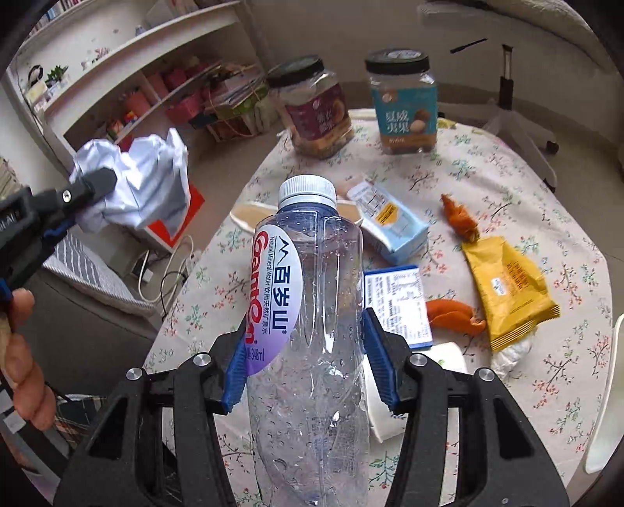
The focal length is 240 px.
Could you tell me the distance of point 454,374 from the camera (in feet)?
0.23

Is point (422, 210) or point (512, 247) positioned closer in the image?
point (512, 247)

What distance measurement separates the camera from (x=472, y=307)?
20.1cm

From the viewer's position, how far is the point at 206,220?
855mm

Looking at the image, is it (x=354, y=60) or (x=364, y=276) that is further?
(x=354, y=60)

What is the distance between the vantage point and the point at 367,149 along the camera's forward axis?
0.37m

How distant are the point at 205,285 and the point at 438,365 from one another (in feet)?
1.05

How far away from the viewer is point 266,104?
1024 mm

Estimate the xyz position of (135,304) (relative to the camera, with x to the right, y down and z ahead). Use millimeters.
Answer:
(-296, 83, 319)

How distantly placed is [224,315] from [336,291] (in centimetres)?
23.1

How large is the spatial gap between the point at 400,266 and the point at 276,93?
30.7 centimetres

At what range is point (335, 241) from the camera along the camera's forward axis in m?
0.11

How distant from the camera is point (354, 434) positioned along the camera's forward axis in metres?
0.08

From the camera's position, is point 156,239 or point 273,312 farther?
point 156,239

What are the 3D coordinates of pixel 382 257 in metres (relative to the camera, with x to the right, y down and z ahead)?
(0.078, 0.003, 0.262)

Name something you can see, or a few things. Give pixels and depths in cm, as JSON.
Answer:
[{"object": "table", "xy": [507, 187], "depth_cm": 24.1}]

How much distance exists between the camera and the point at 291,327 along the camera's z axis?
90 millimetres

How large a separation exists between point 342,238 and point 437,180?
0.26 meters
